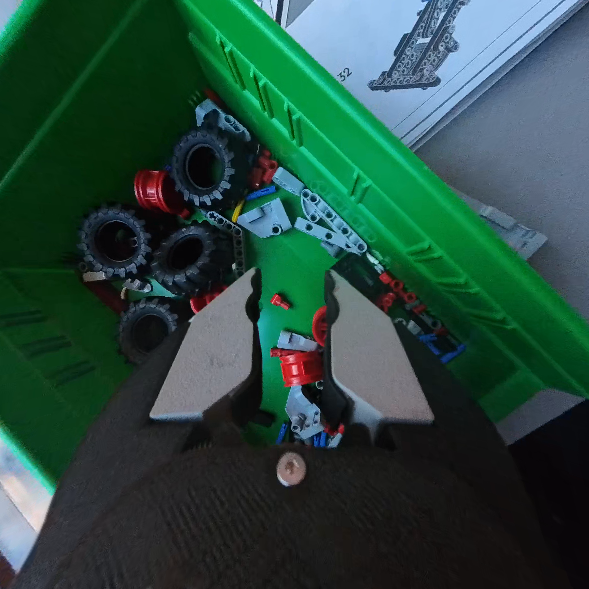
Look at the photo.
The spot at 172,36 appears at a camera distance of 14 cm.
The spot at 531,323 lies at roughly 10 cm from the camera.
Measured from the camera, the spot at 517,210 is 18 cm away.
